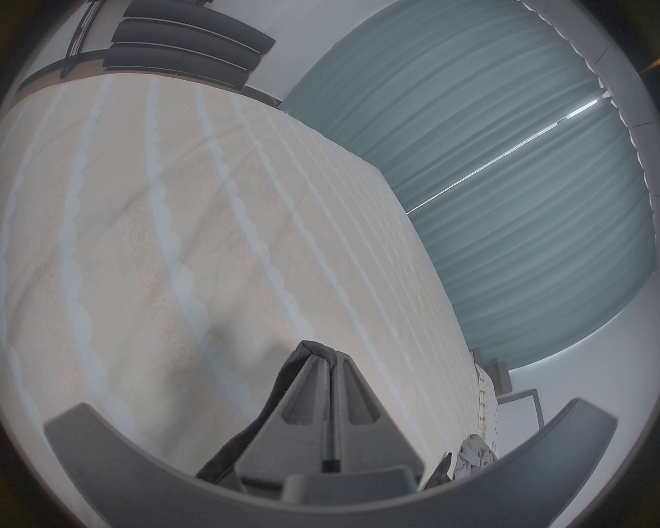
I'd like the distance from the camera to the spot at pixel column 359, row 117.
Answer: roughly 114.7 cm
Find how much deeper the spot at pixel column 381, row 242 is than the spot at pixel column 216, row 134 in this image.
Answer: roughly 24.0 cm
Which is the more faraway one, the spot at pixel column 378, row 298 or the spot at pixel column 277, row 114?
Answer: the spot at pixel column 277, row 114
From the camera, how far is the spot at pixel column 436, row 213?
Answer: roughly 110.3 cm
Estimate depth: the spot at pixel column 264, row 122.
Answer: roughly 27.7 cm
